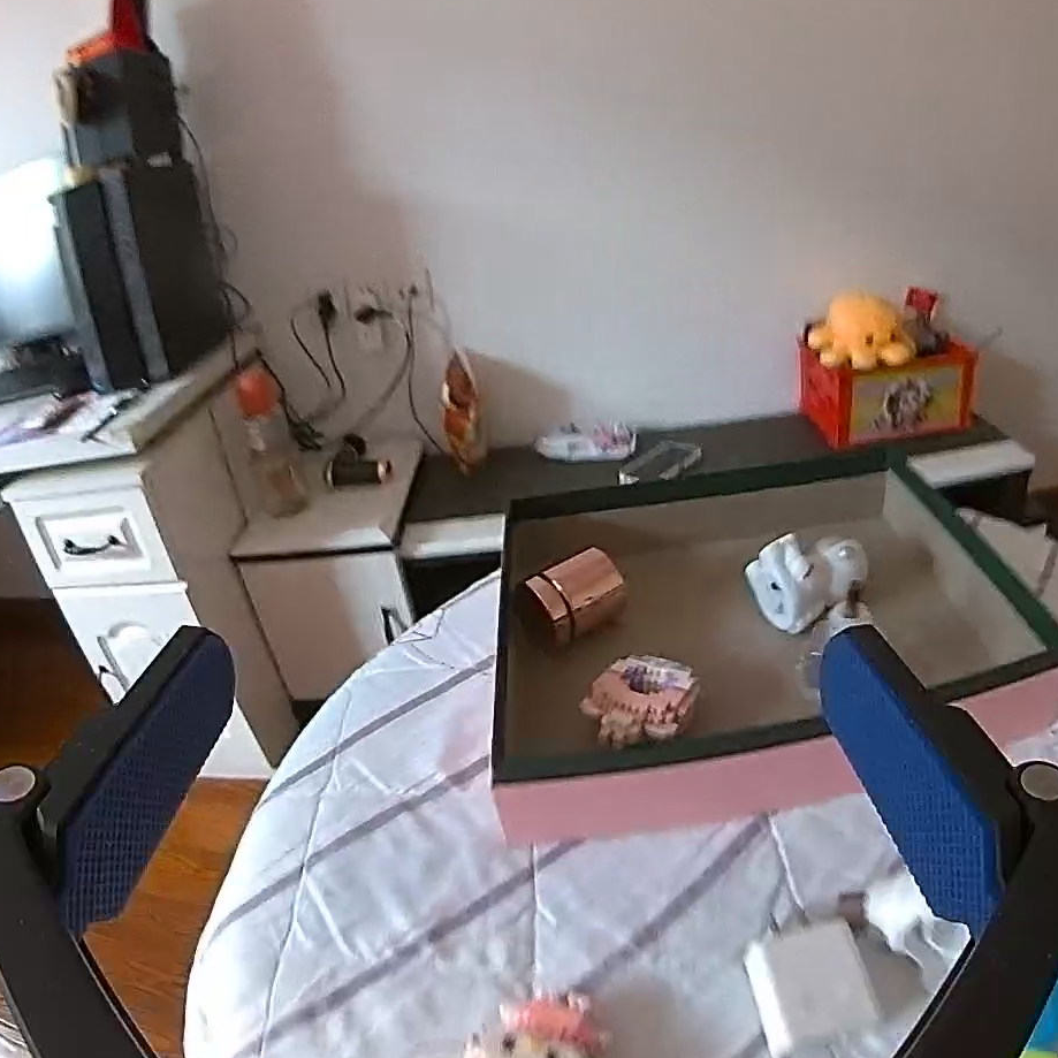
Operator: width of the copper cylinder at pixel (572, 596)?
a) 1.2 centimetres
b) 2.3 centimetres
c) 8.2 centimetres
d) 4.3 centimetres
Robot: d
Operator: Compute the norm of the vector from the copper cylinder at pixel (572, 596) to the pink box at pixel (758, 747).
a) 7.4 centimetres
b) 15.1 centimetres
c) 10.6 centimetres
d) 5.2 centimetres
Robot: b
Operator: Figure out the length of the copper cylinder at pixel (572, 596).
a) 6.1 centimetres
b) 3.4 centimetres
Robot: a
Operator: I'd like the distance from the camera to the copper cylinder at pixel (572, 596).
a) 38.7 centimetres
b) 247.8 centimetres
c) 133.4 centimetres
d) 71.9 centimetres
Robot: a
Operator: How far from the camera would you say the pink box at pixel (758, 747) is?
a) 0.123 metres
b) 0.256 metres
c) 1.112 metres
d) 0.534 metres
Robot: b
